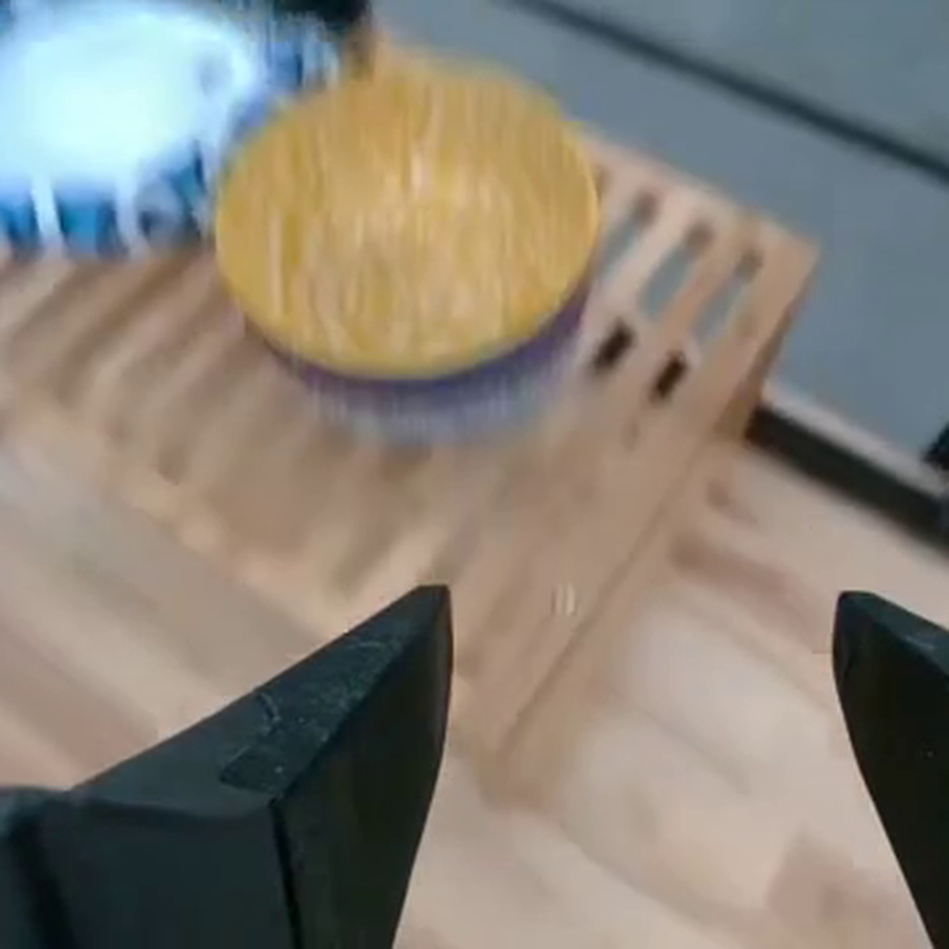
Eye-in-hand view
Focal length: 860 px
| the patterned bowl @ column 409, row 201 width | 11 centimetres. |
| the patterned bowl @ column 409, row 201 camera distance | 28 centimetres. |
